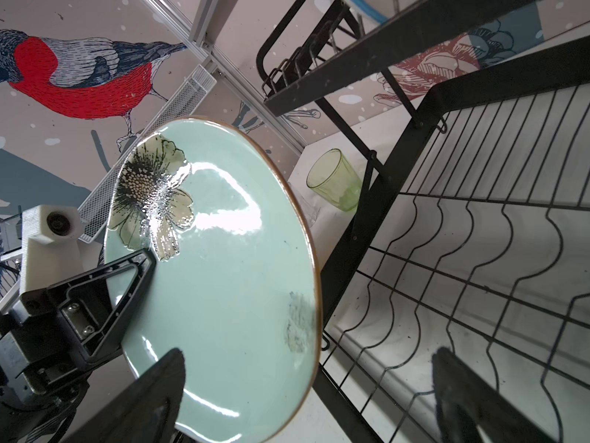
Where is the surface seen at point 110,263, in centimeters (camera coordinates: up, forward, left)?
(-3.1, 20.8, 14.7)

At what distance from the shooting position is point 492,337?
8.11 inches

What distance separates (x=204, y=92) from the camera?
638 mm

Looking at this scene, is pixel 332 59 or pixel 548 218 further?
pixel 548 218

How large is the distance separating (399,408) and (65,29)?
89.2cm

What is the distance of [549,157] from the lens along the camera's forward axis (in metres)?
0.24

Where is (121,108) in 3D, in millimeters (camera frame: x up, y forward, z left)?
(258, 625, 420)

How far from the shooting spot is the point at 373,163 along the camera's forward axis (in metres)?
0.32

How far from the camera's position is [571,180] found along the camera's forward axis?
213mm

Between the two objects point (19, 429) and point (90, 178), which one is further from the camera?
point (90, 178)

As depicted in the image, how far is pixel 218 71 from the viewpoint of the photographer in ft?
2.38

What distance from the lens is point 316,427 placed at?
30.2cm

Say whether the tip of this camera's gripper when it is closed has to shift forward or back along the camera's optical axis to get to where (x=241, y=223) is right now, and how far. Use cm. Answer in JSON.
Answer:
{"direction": "forward", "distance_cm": 5.7}

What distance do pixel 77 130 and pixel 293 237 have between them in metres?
0.70

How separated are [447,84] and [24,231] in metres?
0.51

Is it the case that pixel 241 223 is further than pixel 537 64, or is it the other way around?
pixel 537 64

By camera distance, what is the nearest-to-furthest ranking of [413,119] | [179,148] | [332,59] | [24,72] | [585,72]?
1. [332,59]
2. [179,148]
3. [585,72]
4. [413,119]
5. [24,72]

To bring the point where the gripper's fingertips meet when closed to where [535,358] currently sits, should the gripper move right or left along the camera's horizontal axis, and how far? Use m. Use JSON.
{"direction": "right", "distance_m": 0.185}

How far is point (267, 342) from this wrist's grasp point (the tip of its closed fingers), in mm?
59

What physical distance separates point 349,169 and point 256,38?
1.468 ft

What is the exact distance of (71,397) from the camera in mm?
222

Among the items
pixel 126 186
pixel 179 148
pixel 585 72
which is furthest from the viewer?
pixel 585 72

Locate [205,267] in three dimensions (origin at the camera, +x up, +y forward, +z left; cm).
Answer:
(-2.9, 17.5, 6.1)

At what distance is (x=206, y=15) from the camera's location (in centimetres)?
59.2

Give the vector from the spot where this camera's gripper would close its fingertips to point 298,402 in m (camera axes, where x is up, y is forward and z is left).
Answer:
(-0.037, 0.033, 0.003)

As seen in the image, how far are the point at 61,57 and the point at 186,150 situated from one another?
0.67 metres

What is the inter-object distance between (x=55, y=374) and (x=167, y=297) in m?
0.09
